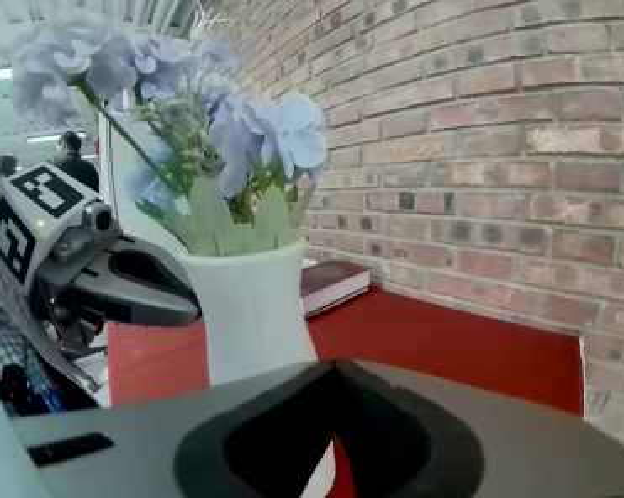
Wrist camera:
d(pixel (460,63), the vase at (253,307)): 550 mm.
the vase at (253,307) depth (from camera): 134 mm.
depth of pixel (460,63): 369 mm.
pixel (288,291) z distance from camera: 147 mm.
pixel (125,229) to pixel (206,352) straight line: 1187 mm.
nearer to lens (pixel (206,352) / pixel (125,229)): Pixel (206,352).
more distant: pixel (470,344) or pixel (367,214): Pixel (367,214).
